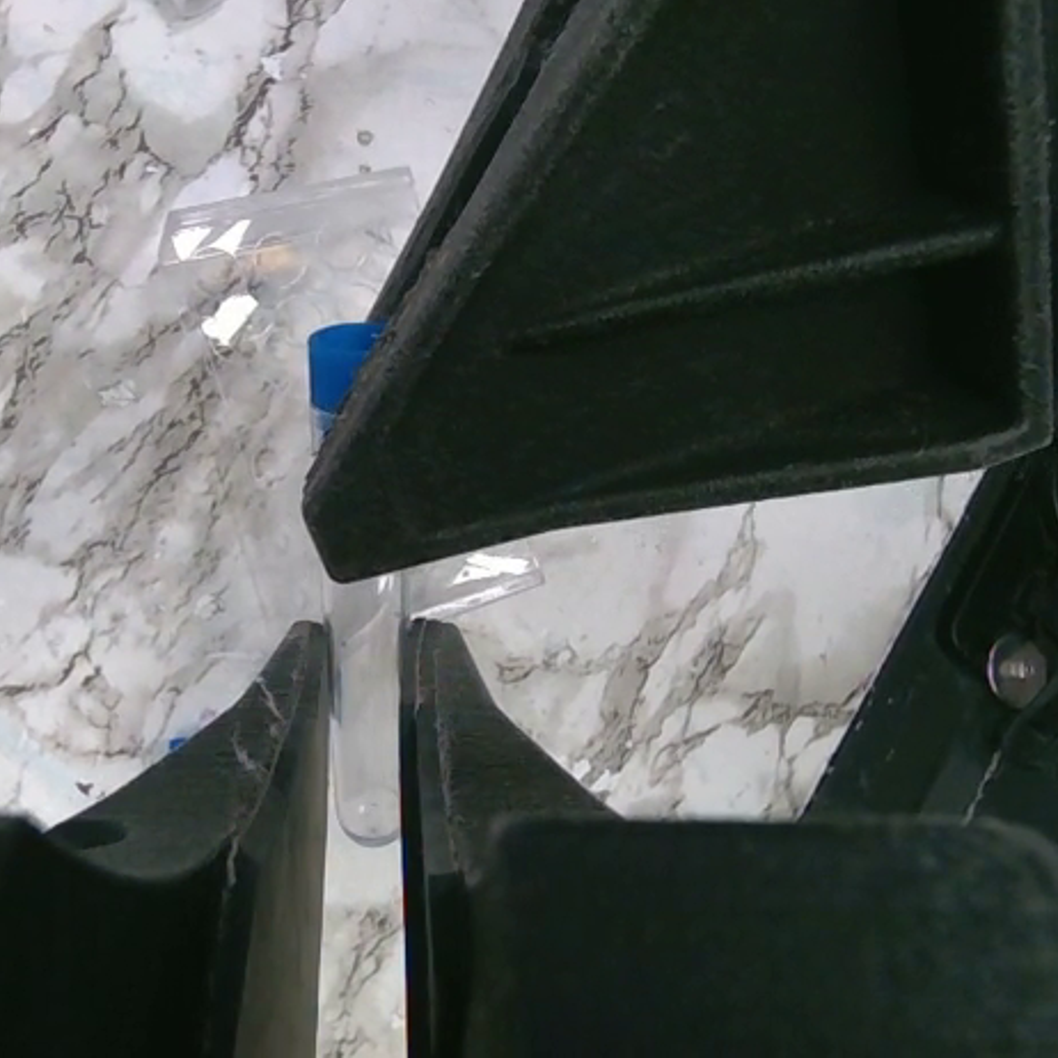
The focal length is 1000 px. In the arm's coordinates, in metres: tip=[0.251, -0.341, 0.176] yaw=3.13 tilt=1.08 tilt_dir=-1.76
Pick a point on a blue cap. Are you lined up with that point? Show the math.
Blue cap: pixel (340, 342)
Spot straight below the gripper: (225, 673)
Gap right in the picture: about -0.013 m, after correcting for the viewing angle (in raw pixels, the point is right of the landing spot)
Gap up in the picture: about 0.038 m
Picture right, in the arm's axes = (cos(yaw), sin(yaw)) = (cos(3.13), sin(3.13)) = (-1.000, 0.012)
Picture up, in the arm's axes = (-sin(yaw), cos(yaw)) = (-0.012, -1.000)
Move = gap right * picture right + gap up * picture up = -0.013 * (-1.000, 0.012) + 0.038 * (-0.012, -1.000) = (0.013, -0.038) m
Goal = tip + move = (0.251, -0.341) + (0.013, -0.038) = (0.264, -0.379) m
Distance to move = sqrt(0.013^2 + (-0.038)^2) = 0.040 m
Lined up (within 0.02 m)? 0.040 >= 0.02, so no
